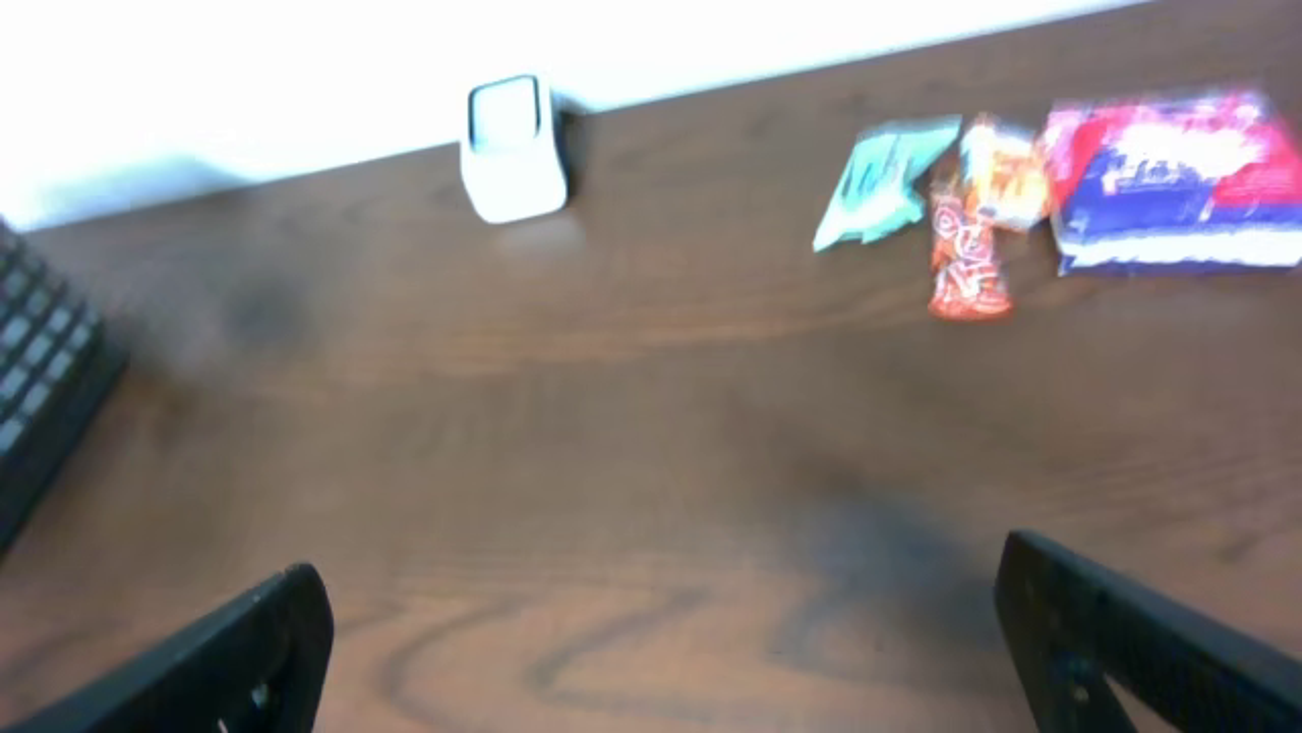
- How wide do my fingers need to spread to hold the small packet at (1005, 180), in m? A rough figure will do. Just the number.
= 0.05
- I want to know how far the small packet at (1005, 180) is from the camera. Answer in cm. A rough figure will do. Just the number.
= 46
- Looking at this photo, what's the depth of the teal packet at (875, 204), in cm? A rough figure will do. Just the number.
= 48
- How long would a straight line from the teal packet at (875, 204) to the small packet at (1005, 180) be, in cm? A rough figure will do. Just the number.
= 9
